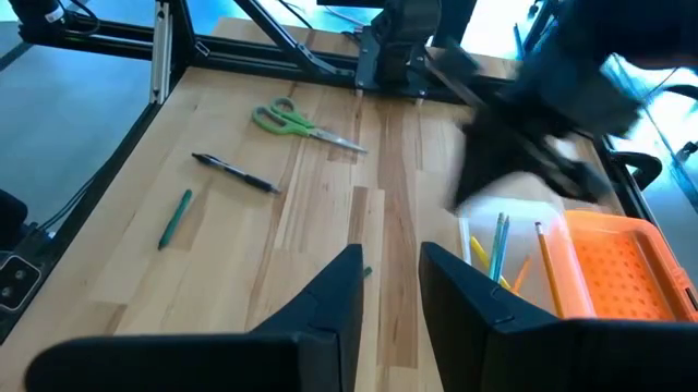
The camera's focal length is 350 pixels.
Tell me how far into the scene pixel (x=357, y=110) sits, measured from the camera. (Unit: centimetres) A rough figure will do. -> 61 cm.
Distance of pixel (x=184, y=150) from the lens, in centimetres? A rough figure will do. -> 51 cm.
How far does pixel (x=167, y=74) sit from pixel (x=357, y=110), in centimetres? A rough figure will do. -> 32 cm.
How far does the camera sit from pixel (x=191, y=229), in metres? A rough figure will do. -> 0.43 m.
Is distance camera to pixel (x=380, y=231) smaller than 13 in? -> Nope.
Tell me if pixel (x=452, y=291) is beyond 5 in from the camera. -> Nope.
